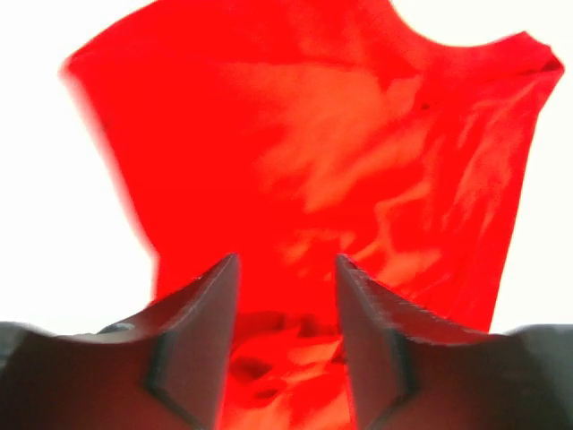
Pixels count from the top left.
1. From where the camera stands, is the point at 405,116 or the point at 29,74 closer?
The point at 29,74
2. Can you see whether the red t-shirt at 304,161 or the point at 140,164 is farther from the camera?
The red t-shirt at 304,161
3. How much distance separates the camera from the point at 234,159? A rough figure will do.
19 cm
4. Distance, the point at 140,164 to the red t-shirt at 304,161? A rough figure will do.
9 cm
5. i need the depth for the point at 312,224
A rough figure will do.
22 cm
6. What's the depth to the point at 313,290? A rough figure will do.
22 cm
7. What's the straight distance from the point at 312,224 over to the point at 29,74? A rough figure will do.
16 cm
